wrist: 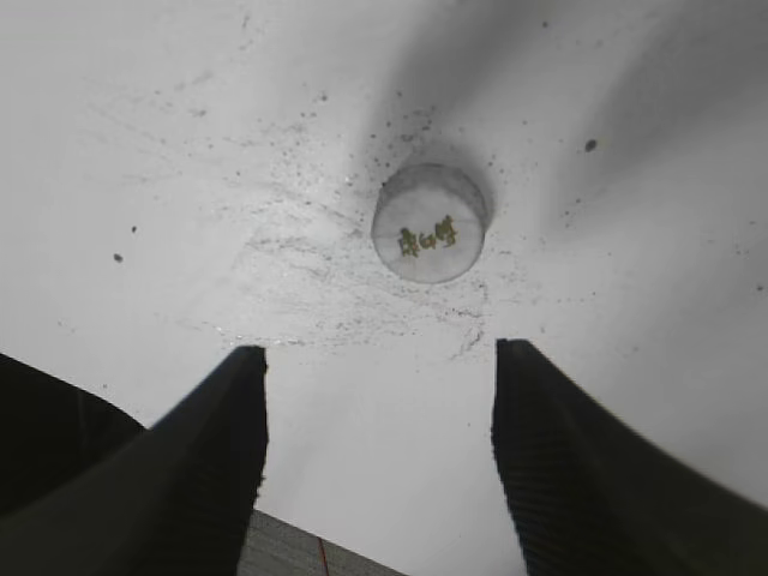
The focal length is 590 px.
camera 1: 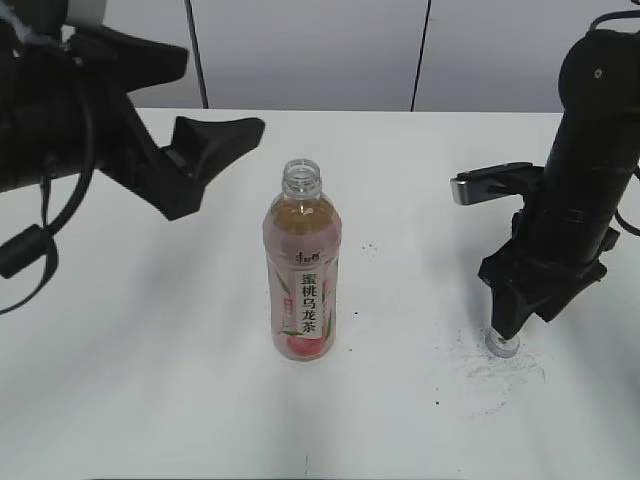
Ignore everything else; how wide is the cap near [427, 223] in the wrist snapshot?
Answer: 2.8cm
